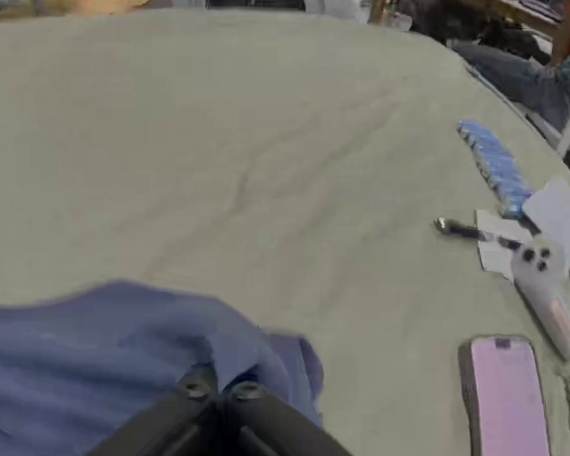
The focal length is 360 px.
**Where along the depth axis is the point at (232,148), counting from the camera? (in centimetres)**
The depth is 39.6cm.

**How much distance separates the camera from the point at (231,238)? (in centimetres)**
Somewhere near 31.1cm.

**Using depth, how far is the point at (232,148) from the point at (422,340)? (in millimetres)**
I'd say 274mm.

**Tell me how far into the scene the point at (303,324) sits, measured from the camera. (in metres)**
It's roughly 0.269m from the lens.

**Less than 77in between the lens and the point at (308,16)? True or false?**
true

